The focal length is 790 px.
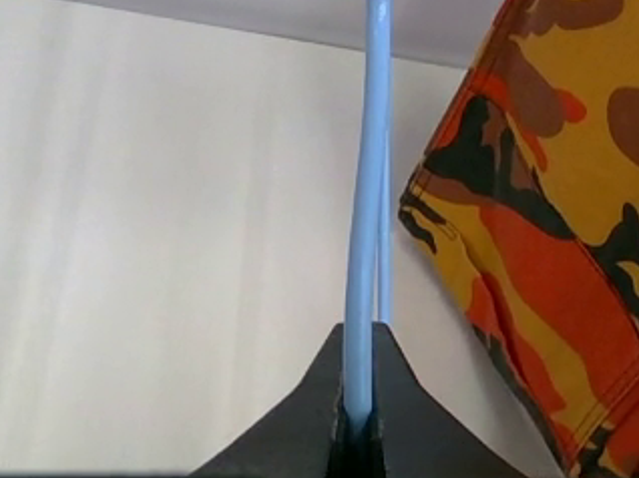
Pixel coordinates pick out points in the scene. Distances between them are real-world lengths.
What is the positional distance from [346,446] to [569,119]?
34.8 cm

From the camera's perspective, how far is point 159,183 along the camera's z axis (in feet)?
1.829

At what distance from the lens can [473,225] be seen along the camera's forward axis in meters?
0.507

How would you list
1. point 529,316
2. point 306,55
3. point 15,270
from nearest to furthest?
point 529,316 < point 15,270 < point 306,55

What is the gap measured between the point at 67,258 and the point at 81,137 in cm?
9.8

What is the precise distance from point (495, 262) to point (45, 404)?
0.925 ft

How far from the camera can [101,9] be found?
24.79 inches

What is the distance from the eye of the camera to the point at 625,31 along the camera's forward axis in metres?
0.361

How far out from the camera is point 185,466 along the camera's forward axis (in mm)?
462

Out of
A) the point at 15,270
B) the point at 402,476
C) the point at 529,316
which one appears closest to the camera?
the point at 402,476

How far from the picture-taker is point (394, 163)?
0.605m

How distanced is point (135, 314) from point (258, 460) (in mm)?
434

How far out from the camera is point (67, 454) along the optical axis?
45.4cm

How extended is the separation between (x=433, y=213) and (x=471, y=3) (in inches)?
7.88

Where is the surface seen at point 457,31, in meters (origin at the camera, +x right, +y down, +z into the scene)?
(0.116, -0.175, 0.656)

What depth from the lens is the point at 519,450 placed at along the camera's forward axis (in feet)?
1.647

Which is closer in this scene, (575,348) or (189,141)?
(575,348)

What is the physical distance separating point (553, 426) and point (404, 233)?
7.65 inches

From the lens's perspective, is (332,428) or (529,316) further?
(529,316)

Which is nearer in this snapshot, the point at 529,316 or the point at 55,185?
the point at 529,316

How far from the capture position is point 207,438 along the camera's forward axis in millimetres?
473

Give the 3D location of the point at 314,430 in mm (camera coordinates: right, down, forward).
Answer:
(0, 23, 95)

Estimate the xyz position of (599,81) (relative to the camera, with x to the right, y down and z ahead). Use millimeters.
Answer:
(138, -78, 379)
